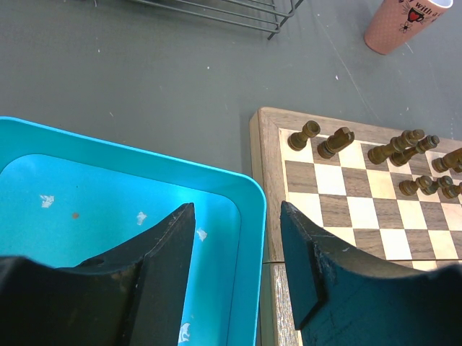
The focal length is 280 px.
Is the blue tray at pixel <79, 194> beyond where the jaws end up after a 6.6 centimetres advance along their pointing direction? no
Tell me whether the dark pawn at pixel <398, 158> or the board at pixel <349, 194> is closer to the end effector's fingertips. the board
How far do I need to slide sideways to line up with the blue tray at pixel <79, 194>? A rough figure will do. 12 centimetres left
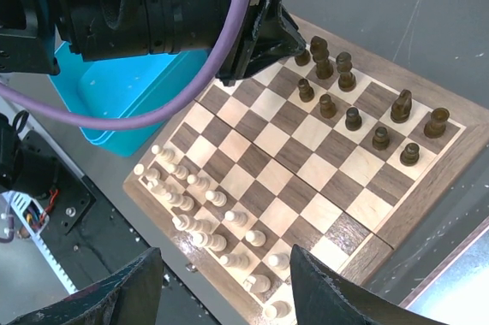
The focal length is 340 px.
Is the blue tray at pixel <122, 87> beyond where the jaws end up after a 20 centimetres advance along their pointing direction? yes
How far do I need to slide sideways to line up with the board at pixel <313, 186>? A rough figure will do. 8 centimetres right
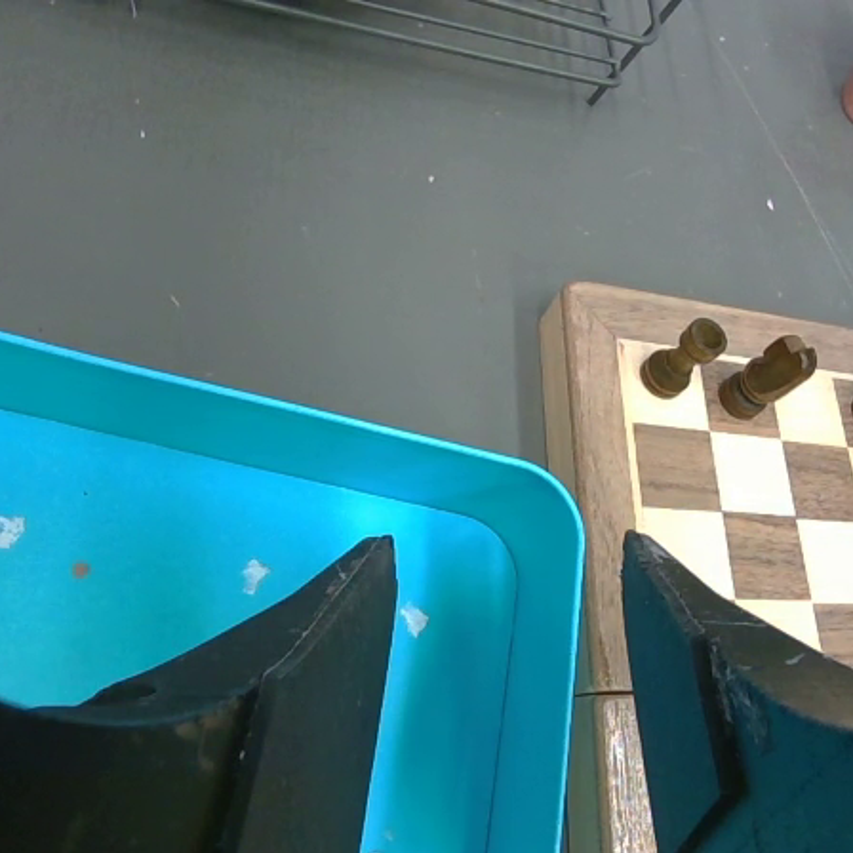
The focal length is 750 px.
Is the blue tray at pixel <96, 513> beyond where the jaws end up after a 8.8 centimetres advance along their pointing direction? no
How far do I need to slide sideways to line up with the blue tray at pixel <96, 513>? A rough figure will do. 12 centimetres left
